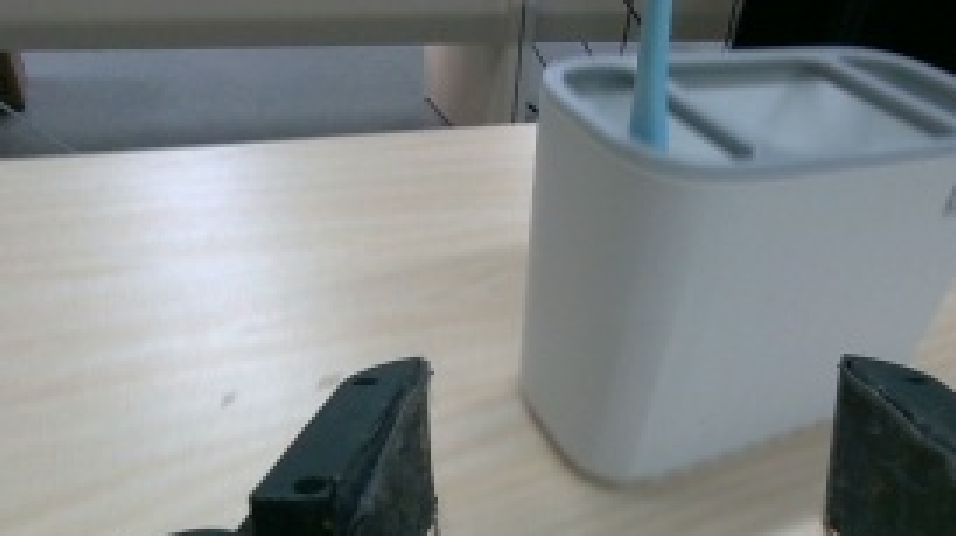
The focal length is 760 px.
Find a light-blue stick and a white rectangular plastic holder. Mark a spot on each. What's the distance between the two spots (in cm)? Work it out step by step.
Light-blue stick: at (649, 110), depth ~ 19.5 cm
White rectangular plastic holder: at (751, 253), depth ~ 19.4 cm
Gap across the image ~ 4.5 cm
Depth gap = 19.5 - 19.4 = 0.1 cm
Straight-line distance = sqrt(gap across the image**2 + depth gap**2) = sqrt(4.5**2 + 0.1**2) = 4.5 cm
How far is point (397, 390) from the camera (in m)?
0.092
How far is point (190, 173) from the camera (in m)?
0.371
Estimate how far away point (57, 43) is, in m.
1.275
